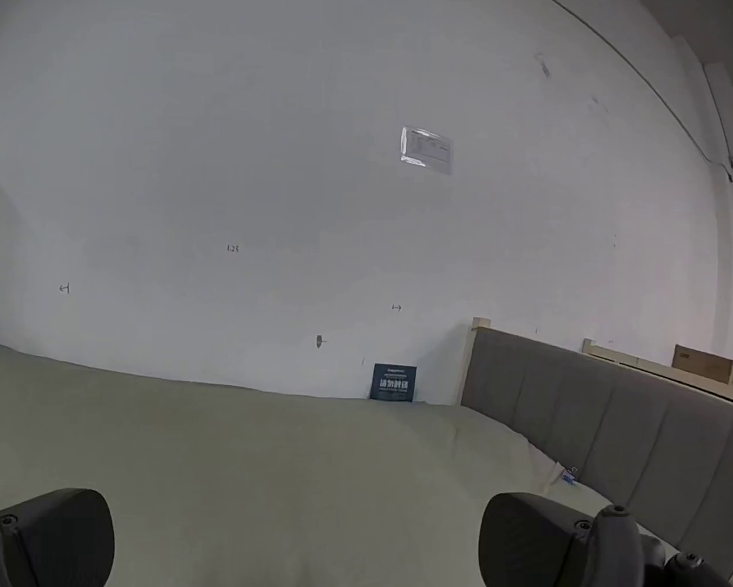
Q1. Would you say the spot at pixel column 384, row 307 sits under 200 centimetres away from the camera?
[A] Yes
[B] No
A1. [A]

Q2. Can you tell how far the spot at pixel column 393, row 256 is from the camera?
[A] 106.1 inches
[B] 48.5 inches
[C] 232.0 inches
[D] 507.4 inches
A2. [B]

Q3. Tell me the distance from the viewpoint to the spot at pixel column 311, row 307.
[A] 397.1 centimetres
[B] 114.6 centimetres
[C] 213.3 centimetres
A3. [B]

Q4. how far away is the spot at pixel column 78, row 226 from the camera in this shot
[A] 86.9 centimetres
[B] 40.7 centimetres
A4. [A]

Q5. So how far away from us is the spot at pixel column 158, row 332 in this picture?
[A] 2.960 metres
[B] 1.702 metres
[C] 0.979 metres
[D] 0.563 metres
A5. [C]

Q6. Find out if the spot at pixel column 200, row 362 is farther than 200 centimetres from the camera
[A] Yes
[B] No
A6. [B]

